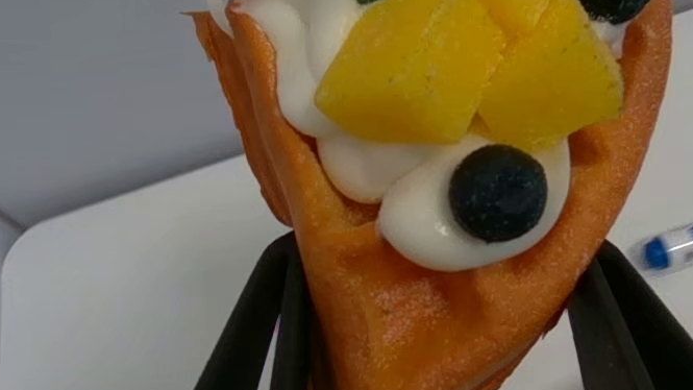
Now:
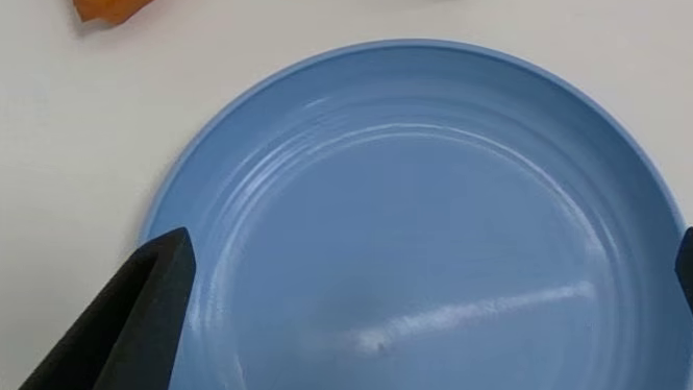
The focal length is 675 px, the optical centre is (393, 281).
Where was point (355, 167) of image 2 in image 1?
out of view
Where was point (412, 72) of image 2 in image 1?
out of view
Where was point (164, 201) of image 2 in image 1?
out of view
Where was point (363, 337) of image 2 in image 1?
out of view
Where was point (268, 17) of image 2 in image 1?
out of view
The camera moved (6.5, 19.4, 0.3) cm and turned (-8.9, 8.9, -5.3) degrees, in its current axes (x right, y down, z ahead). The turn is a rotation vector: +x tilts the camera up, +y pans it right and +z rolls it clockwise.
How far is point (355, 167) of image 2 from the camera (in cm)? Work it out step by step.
Match in image 1: out of view, so can't triangulate
Depth by eye ≈ 26.8 cm
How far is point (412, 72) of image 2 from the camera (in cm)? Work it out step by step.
Match in image 1: out of view, so can't triangulate
Depth by eye ≈ 26.6 cm
